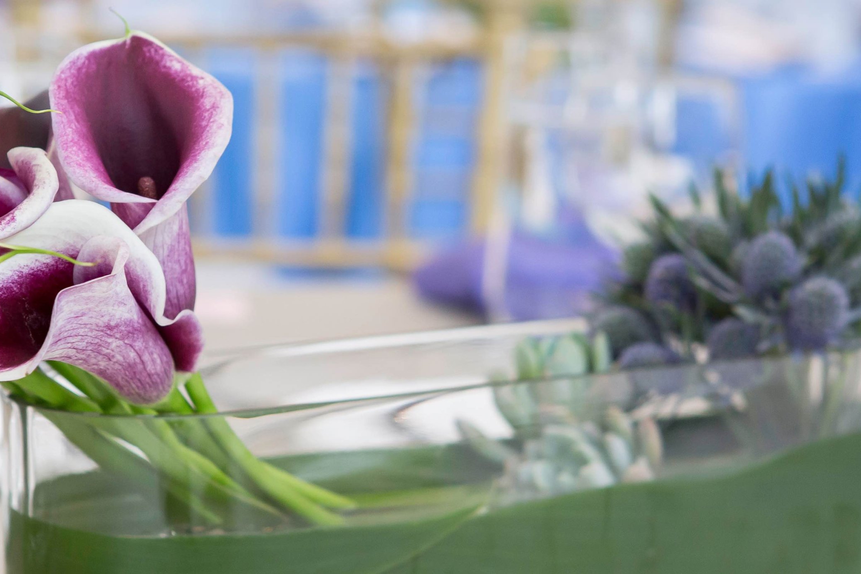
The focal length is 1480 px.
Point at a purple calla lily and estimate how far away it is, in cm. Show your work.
Location: (143, 141)
Opposite edges: (111, 40), (191, 305)
Size in pixels = √((191 - 111)² + (305 - 40)²) = 277 px
Actual size ≈ 6.7 cm
Depth = focal length × actual size / size in pixels = 1480 × 6.7 / 277 = 35.8 cm
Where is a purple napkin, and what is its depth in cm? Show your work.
Location: (526, 276)
Opposite edges: (416, 281), (618, 270)
Size in pixels = √((618 - 416)² + (281 - 270)²) = 202 px
Actual size ≈ 11.7 cm
Depth = focal length × actual size / size in pixels = 1480 × 11.7 / 202 = 85.7 cm
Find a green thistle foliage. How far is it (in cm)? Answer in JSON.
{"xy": [787, 277], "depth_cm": 46.5}
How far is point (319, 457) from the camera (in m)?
0.39
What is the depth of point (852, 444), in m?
0.47
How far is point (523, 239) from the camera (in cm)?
87.4
